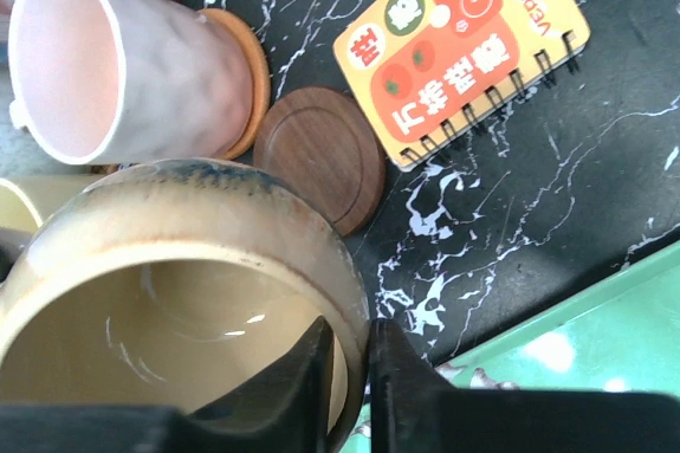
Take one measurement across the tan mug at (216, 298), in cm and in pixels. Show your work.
Physical span ≈ 8.2 cm
Opposite edges: (15, 265), (367, 324)
Apparent span = √((367 − 15)² + (324 − 265)²) = 357 px
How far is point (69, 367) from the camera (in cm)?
13.1
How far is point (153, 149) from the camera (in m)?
0.23
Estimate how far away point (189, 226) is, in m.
0.10
